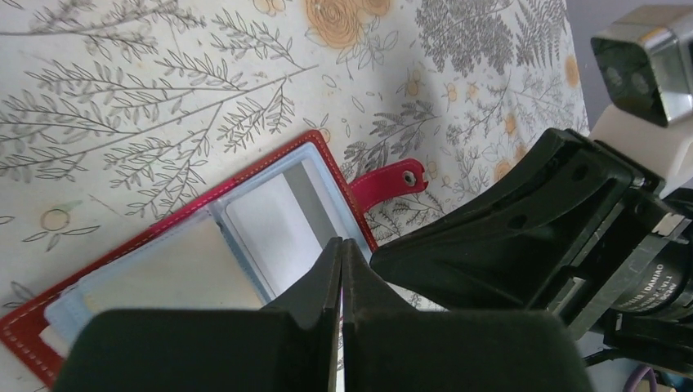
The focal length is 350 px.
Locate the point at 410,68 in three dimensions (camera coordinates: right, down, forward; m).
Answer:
(0.046, -0.096, 0.257)

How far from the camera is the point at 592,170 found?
14.5 centimetres

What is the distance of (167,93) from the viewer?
0.520 ft

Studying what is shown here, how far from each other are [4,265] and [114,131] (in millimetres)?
62

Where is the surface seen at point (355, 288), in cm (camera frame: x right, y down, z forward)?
(0.2, 2.3, 9.0)

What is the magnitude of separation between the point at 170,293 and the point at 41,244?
0.050 meters

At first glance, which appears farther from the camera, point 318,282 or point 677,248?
point 677,248

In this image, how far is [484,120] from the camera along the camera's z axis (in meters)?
0.315

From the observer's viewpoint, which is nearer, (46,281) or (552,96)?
(46,281)

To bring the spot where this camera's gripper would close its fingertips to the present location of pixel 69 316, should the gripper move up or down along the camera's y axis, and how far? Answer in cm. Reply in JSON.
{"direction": "down", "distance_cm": 2.6}

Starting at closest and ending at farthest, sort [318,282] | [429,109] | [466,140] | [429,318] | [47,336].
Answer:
[429,318]
[318,282]
[47,336]
[429,109]
[466,140]

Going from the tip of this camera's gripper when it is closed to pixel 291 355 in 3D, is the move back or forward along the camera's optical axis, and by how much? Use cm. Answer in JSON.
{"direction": "back", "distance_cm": 11.2}

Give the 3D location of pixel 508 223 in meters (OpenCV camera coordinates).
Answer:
(0.076, 0.011, 0.165)

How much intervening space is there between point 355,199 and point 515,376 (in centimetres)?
18.8

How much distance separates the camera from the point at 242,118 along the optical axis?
0.589 ft

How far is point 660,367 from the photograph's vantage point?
240 mm

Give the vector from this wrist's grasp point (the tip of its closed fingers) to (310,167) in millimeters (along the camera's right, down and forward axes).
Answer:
(-19, -36, 45)

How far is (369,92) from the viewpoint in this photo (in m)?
0.233

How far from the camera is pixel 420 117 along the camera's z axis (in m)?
0.263

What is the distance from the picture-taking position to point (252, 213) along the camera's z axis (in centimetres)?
17.5

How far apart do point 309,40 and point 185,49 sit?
71 millimetres

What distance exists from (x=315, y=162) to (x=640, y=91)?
0.155m

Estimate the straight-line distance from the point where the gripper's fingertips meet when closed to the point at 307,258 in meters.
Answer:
0.047

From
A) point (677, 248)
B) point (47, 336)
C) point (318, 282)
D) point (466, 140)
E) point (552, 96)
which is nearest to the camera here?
point (318, 282)

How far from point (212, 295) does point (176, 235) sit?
3.2 centimetres

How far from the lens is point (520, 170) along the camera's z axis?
0.185m
